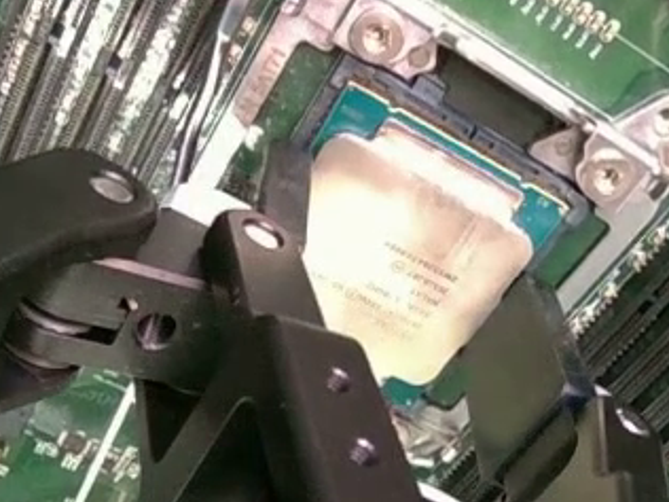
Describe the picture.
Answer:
A black robotic gripper holds a metal-lidded processor over a socket area on a green circuit board, with rows of memory slots on either side.
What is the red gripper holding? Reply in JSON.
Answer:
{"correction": "The gripper is black, not red.", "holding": "a computer processor with a metal lid"}
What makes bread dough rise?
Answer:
Yeast
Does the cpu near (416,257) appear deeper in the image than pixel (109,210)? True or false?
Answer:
True
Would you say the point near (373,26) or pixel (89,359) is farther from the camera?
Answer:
The point near (373,26)
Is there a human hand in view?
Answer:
No, there is no human hand in view.
